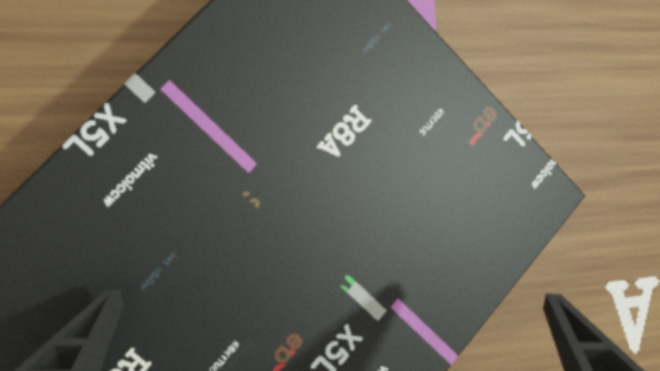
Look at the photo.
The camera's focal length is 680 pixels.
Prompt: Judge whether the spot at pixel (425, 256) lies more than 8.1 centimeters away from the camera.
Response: Yes.

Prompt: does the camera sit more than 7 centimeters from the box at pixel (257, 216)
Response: Yes.

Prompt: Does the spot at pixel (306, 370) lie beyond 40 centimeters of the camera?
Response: No.

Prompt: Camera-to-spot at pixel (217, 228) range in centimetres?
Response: Approximately 17.0 centimeters.

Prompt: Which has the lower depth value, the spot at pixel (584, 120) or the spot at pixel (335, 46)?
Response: The spot at pixel (335, 46).

